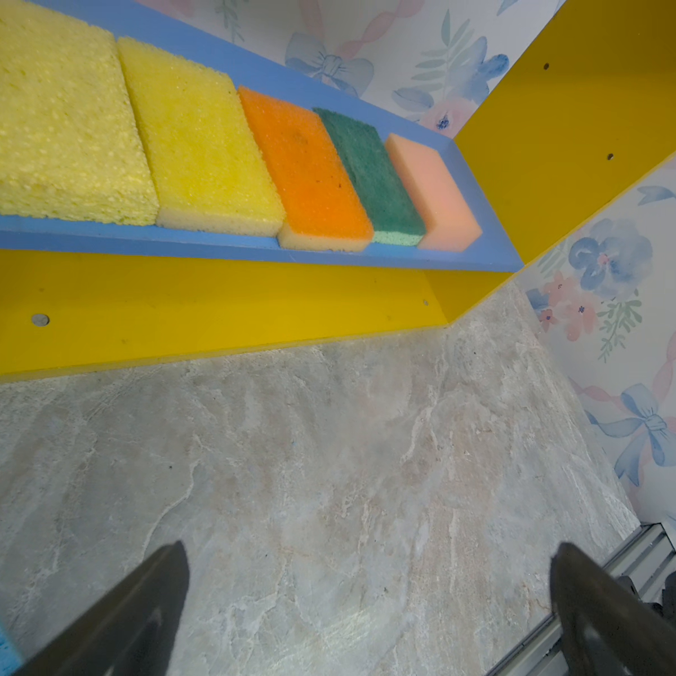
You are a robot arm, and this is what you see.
1. In the frame, are the jaws right or left of the orange sponge at pixel [326, 212]?
right
2. From the gripper, is the green sponge at pixel [378, 186] toward the left or right edge of the image?
right
